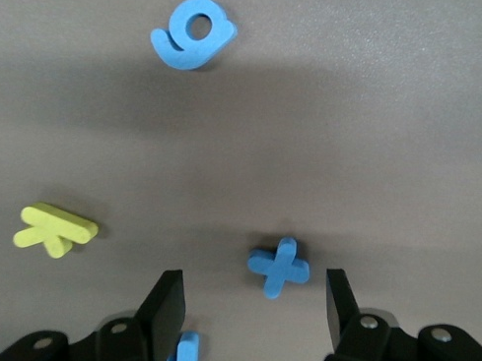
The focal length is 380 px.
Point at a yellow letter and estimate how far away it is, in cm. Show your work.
Location: (53, 229)
Edge pixels: (23, 222), (86, 241)
Size in pixels = √((86 − 23)² + (241 − 222)²) = 66 px
Real size ≈ 3.1 cm
Distance = focal length × real size / size in pixels = 380 × 3.1 / 66 = 17.8 cm
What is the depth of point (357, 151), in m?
0.174
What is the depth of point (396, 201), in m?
0.179
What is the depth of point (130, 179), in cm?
17.9
